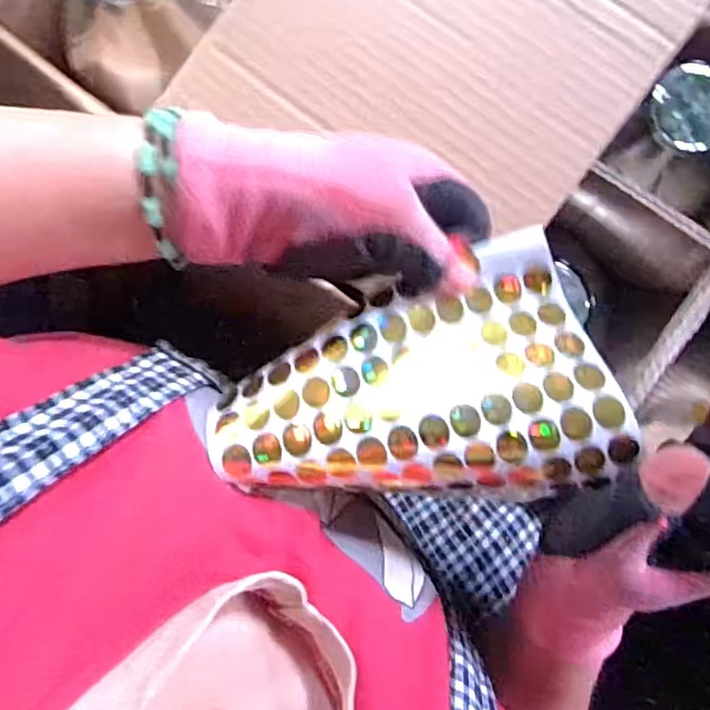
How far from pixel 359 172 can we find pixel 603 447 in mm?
141

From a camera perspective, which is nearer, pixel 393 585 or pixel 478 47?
pixel 393 585

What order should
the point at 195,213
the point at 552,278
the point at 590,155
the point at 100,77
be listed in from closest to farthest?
1. the point at 195,213
2. the point at 552,278
3. the point at 590,155
4. the point at 100,77

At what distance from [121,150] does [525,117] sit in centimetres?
22.6

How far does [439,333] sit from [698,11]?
248 mm

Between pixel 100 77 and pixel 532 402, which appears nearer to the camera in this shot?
pixel 532 402

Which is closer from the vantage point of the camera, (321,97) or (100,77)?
(321,97)

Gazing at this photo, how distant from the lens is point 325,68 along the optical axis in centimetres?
36.6

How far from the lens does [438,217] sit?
0.875 feet

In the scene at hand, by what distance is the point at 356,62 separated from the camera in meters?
0.364

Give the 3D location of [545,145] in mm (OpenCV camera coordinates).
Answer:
(107, -118, 359)

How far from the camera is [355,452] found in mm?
252

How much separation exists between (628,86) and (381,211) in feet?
0.662

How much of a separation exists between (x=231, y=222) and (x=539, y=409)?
0.140 m

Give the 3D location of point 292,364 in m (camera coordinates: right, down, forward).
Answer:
(-0.026, 0.004, 0.271)

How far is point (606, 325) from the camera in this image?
0.438 m

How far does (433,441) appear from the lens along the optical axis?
250mm

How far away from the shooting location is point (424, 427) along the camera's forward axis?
0.825ft

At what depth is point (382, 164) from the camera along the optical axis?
0.247 m

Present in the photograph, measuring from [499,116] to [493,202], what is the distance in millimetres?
49

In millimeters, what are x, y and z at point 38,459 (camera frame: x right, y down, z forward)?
(-96, 32, 193)

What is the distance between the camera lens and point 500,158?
36.2 centimetres

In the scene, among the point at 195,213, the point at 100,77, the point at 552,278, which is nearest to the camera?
the point at 195,213
